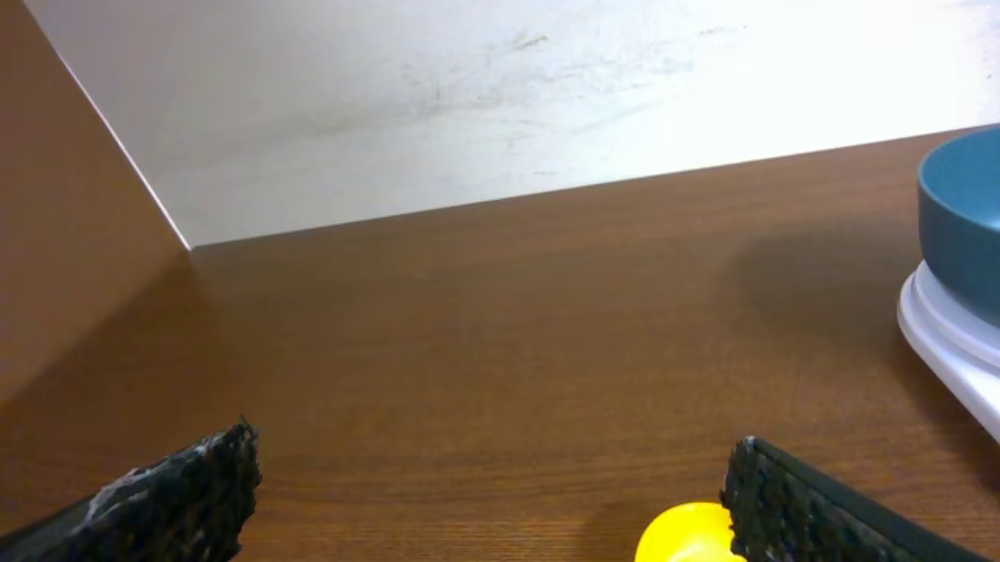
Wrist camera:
Which side of the yellow scoop at (689, 536) is its far side from the gripper, left or right, as the camera sees it?
a: right
b: left
Answer: a
Is the yellow scoop at (689, 536)'s pixel x-coordinate greater than half the image width?
a: yes
b: no
Answer: a
Gust hitting the scale at (953, 337) on its centre-facing side: would it move right or left in the photo?
a: right
b: left
Answer: a
Is the bowl at (960, 166)'s pixel x-coordinate less than half the image width?
a: yes
b: no
Answer: b
